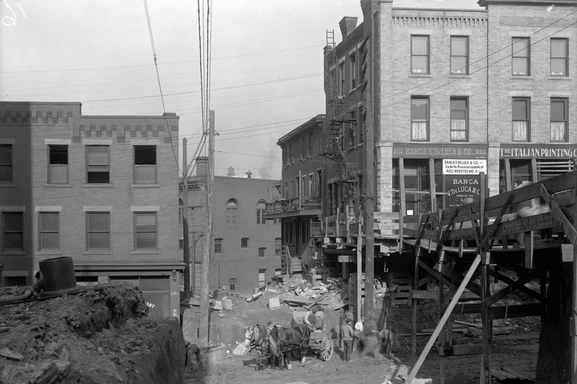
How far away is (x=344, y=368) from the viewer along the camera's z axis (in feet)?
66.3

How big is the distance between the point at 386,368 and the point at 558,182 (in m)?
12.4

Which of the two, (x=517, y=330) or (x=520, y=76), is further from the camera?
(x=520, y=76)

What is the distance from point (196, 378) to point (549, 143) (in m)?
21.9

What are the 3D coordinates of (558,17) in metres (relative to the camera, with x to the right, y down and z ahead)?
(14.26, -9.19, 29.73)

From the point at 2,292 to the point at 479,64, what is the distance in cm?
2652

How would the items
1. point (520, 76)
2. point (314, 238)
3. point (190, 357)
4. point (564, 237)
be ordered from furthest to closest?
1. point (314, 238)
2. point (520, 76)
3. point (190, 357)
4. point (564, 237)

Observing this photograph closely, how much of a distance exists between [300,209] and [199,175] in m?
18.6

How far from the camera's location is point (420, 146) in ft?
96.3

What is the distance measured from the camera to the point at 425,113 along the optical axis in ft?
97.2

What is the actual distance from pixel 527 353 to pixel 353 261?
9690mm

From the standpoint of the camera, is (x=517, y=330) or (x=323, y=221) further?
(x=323, y=221)

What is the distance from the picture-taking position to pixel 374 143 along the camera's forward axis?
98.0ft

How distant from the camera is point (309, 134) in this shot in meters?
42.0

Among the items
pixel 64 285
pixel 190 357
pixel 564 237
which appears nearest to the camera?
pixel 64 285

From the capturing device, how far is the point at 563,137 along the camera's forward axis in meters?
30.2

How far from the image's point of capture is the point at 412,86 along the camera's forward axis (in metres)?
29.3

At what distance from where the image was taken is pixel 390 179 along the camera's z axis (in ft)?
95.3

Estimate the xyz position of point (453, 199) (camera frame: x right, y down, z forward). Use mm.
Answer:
(8640, 414, 29531)

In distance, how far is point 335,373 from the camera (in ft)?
63.7

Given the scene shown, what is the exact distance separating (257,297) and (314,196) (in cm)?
1166

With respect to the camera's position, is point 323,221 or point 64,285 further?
point 323,221

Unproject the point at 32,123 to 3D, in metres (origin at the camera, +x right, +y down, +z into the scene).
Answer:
(-13.59, -3.62, 29.89)
